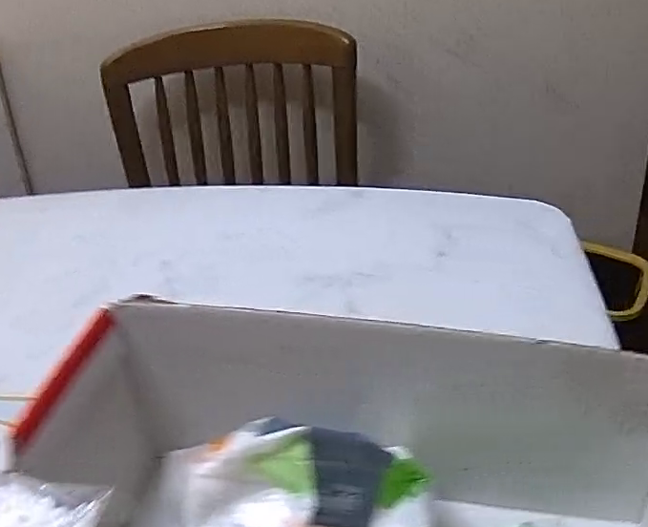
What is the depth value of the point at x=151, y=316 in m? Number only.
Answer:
0.34
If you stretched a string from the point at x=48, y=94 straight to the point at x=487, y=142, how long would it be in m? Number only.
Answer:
0.89
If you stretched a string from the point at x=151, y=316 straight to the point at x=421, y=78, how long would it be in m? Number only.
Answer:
1.05
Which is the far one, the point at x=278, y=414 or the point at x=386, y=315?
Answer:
point at x=386, y=315
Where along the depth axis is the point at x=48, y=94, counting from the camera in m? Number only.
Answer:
1.38
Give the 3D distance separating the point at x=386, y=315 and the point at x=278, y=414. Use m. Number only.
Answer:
0.16
